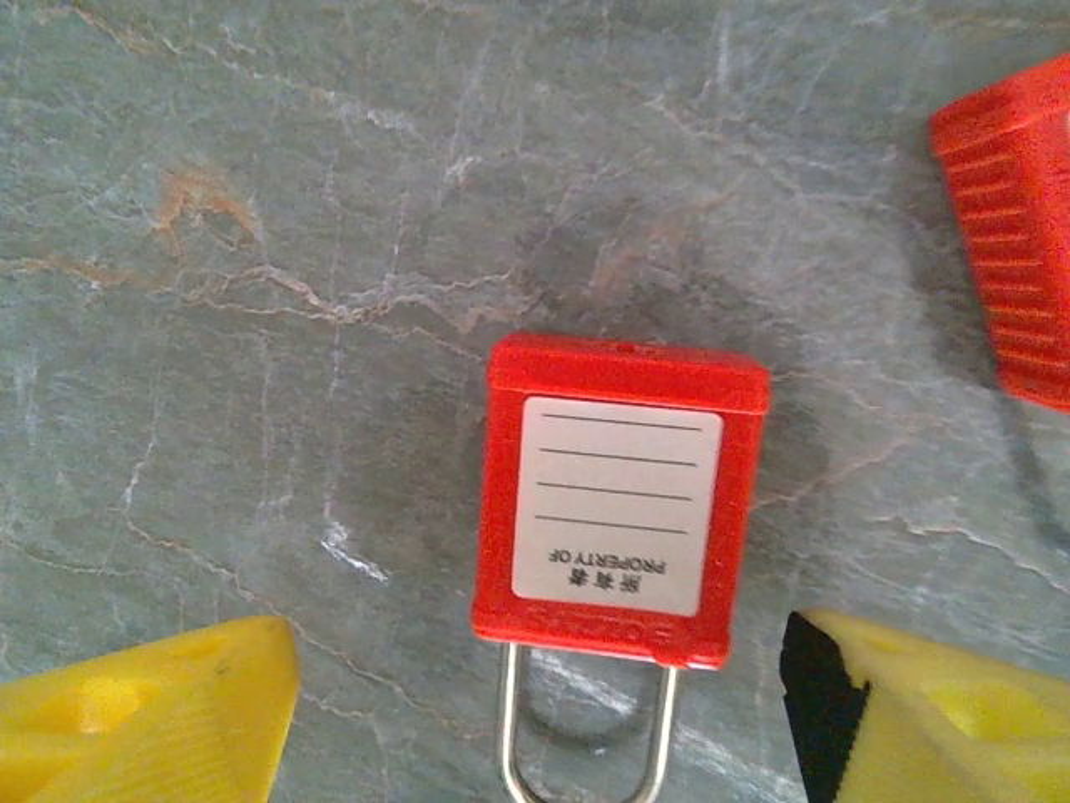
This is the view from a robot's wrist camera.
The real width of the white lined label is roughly 2.7 cm.
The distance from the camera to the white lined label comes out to 9.4 cm.
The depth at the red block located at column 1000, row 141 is 8.2 cm.
